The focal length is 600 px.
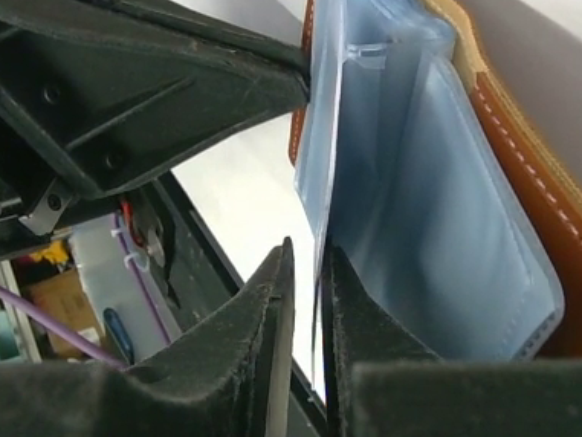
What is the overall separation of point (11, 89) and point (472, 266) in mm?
144

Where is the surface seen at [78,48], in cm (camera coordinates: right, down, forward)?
(-6.4, -5.1, 18.2)

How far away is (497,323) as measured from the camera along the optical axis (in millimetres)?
110

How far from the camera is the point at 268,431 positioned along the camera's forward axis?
0.10 meters

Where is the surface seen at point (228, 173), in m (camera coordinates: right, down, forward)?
(-0.031, -0.023, 0.304)

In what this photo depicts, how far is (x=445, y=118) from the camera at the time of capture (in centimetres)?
11.9

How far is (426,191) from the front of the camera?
0.13m

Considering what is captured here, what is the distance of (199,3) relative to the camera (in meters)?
0.27

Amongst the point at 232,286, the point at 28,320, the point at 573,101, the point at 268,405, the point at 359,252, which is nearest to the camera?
the point at 268,405

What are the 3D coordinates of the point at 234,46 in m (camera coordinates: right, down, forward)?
(-0.018, -0.054, 0.186)

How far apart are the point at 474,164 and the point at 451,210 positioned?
13 millimetres

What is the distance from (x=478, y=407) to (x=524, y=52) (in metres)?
0.11

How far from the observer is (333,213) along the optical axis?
152 mm

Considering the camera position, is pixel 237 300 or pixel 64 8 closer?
pixel 237 300

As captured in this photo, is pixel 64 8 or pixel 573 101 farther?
pixel 64 8

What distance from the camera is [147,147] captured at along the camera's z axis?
0.21 metres

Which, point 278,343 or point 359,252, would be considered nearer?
point 278,343

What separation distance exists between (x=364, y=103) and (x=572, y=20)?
0.05 metres

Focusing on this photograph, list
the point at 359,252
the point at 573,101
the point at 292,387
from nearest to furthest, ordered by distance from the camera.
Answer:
the point at 573,101 → the point at 359,252 → the point at 292,387

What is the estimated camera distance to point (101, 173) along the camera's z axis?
0.21m

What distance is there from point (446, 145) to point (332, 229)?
0.04 m

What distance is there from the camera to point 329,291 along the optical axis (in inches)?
4.55

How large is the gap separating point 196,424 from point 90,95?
166 millimetres
